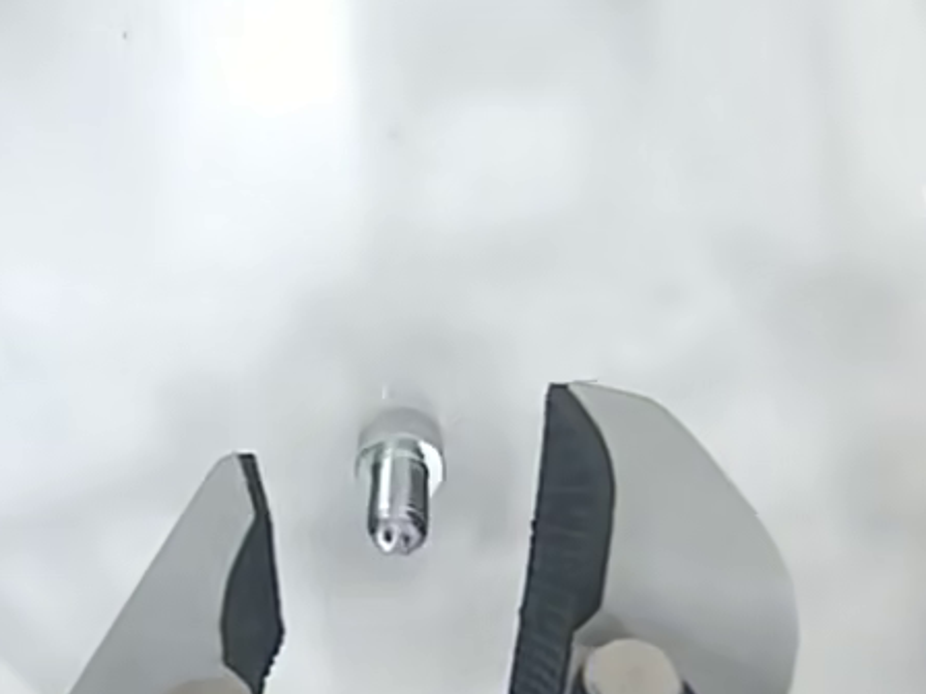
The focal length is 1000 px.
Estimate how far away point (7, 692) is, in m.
0.177
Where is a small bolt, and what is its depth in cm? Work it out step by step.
Pixel: (397, 496)
Opposite edges: (399, 405), (399, 554)
Size in pixels = 554 - 405 = 149 px
Actual size ~ 2.2 cm
Depth = focal length * actual size / size in pixels = 1000 * 2.2 / 149 = 14.8 cm
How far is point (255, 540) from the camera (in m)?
0.113
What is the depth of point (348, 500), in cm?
15.7
